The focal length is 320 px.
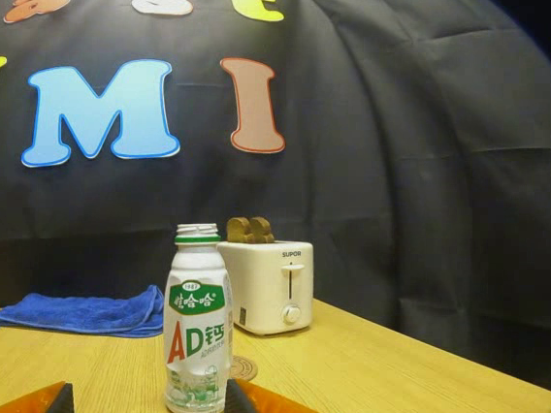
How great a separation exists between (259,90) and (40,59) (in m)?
0.564

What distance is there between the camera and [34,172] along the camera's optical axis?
495 millimetres

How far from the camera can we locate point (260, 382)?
0.306 meters

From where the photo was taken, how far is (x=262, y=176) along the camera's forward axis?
731 millimetres

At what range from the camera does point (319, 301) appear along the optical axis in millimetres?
705

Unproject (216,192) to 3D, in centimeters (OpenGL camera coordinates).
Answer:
(-12.7, 3.5, -67.5)

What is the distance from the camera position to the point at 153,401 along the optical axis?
0.232 meters

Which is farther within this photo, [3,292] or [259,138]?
[259,138]

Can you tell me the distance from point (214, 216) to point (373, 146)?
1.656 ft

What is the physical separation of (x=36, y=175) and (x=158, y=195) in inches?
10.59

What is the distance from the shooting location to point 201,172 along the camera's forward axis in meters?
0.653

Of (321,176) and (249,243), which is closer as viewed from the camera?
(249,243)

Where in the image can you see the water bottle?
(197, 324)

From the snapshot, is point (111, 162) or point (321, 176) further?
point (321, 176)

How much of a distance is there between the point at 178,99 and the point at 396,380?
2.361 ft

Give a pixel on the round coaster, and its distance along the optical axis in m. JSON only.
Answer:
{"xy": [243, 370], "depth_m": 0.331}

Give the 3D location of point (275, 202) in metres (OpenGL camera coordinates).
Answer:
(-0.001, 0.012, -0.737)

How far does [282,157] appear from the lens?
0.764 m

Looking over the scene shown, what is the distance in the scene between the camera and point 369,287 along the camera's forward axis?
0.762 m
